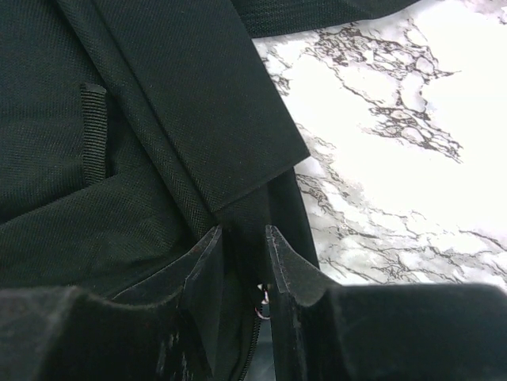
Q1. Please estimate how far the bag at column 148, row 131 lies ahead of the gripper tips along its pointing axis. Measure in cm.
A1. 3.7 cm

Q2. hand lined up w/ the bag at column 148, row 131 to within 4 cm?
A2. no

